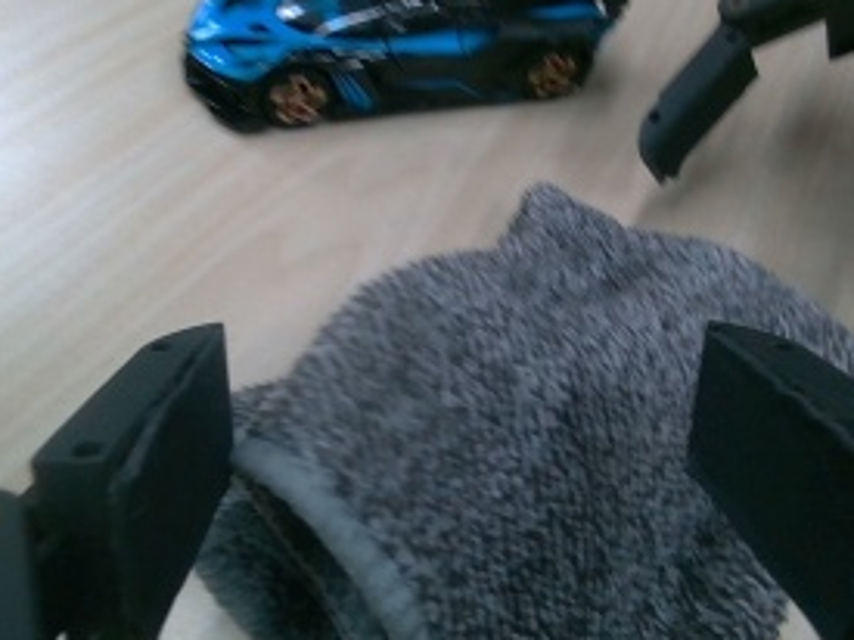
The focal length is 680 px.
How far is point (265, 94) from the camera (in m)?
0.21
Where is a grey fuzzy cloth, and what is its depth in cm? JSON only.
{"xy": [473, 545], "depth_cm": 11.8}
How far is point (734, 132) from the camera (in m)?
0.24
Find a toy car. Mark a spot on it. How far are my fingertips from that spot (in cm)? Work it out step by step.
Where the fingertips would meet: pixel (452, 368), depth ≈ 11.4 cm
Toy car: pixel (327, 35), depth ≈ 21.3 cm
Ahead = object depth - fingertip depth = 21.3 - 11.4 = 9.9 cm
Right of the fingertips ≈ -3.1 cm
Down from the fingertips ≈ -9.9 cm
Straight-line distance = √(ahead² + right² + down²) = √(9.9² + (-3.1)² + (-9.9)²) = 14.3 cm
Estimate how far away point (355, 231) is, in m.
0.20
